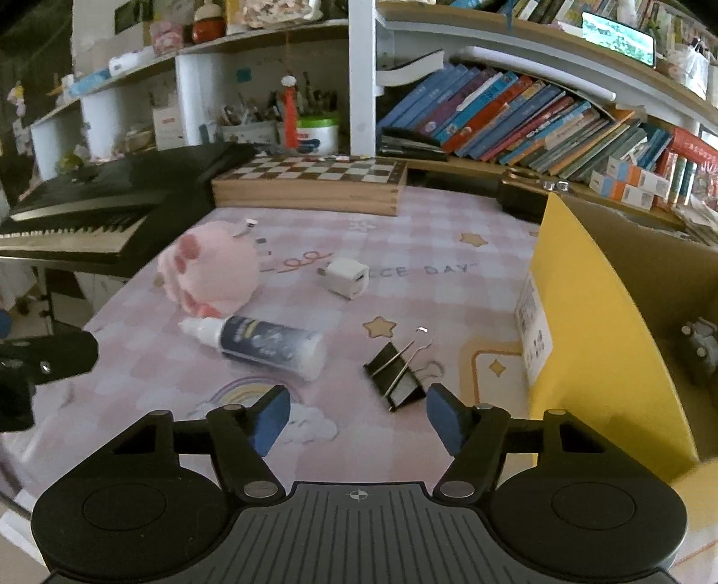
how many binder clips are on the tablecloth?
just one
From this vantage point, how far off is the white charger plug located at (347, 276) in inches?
approximately 11.3 inches
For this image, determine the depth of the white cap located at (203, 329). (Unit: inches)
approximately 9.1 inches
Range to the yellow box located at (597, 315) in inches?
approximately 5.2 inches
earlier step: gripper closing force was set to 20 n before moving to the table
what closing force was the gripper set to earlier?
20 n
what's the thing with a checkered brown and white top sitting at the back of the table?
it's a wooden chessboard box.
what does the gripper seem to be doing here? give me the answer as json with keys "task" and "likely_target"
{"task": "reaching toward small items on the table, likely to pick one up", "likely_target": "possibly the black binder clip"}
